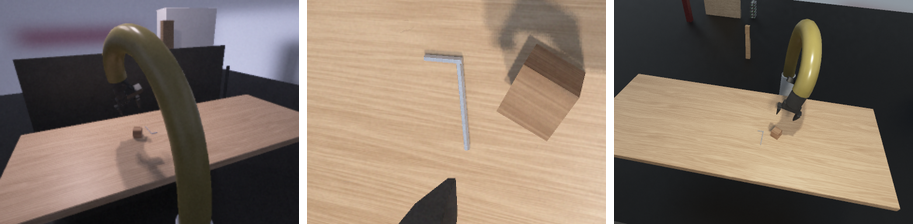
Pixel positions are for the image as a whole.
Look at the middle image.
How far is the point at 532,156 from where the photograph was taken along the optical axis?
298 mm

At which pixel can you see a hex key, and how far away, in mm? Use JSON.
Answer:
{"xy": [462, 90], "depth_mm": 288}

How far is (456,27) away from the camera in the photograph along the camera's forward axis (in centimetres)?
26.9

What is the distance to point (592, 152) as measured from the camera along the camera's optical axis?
27.4 centimetres

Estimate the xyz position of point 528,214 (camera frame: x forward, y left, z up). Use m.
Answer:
(0.330, -0.066, -0.094)

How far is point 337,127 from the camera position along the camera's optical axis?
0.370 meters

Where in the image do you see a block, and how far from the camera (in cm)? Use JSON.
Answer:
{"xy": [542, 92], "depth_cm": 22.4}

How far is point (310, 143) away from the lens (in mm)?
398

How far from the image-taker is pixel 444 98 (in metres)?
0.304

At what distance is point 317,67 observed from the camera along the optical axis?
0.341 m

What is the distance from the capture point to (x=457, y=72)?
11.08 inches
